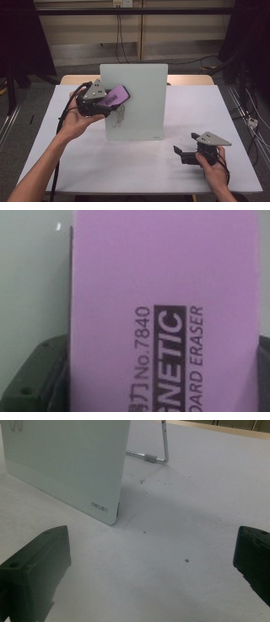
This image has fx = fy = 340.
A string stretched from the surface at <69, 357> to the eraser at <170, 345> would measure 2 centimetres.
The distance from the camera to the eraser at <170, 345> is 8 centimetres.
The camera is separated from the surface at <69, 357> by 8 centimetres.
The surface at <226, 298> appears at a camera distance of 8 centimetres.
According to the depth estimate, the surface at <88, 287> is 8 centimetres from the camera.
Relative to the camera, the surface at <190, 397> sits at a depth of 8 centimetres.
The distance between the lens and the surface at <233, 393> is 8 centimetres.
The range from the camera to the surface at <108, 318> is 8 centimetres.
